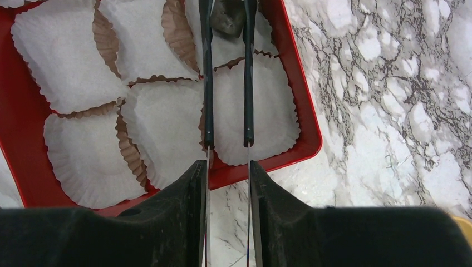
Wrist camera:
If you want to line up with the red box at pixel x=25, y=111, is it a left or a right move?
left

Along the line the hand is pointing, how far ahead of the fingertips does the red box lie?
4.3 centimeters

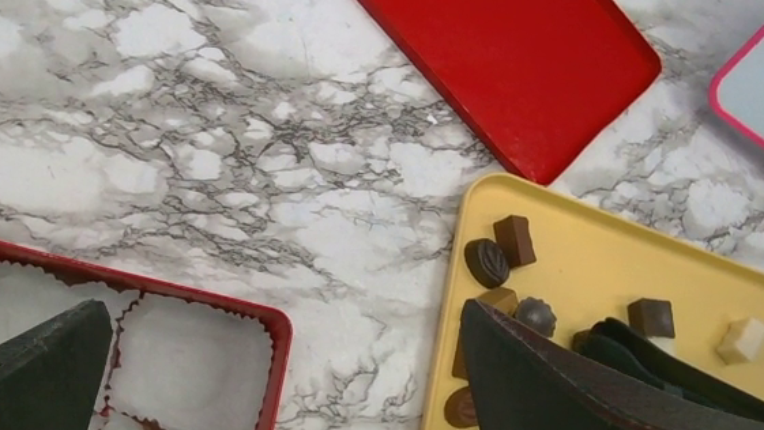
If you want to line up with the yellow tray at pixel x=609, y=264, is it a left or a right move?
right

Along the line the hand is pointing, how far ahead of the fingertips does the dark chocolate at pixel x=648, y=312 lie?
14.4 centimeters

